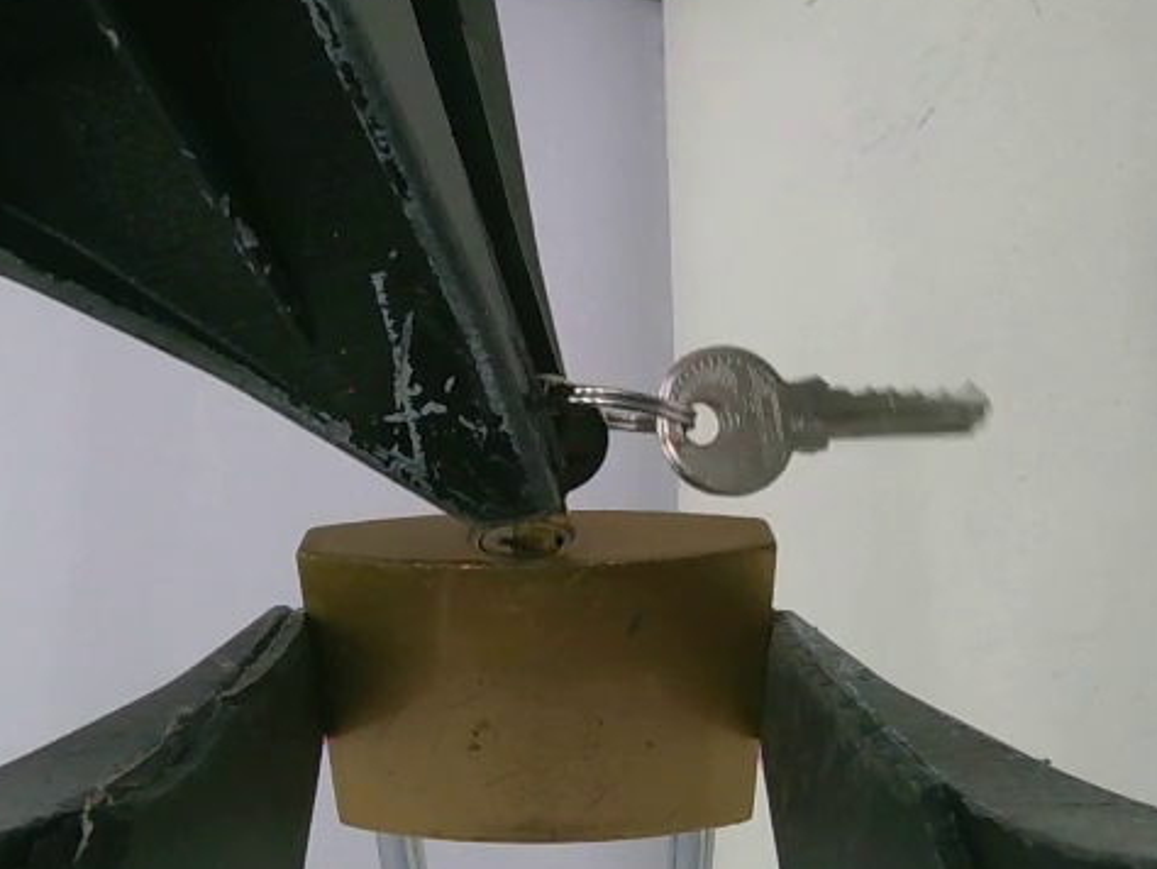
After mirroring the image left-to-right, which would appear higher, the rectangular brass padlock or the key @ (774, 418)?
the key
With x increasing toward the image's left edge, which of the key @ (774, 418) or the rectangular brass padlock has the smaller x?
the key
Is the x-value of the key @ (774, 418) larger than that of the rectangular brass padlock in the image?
yes
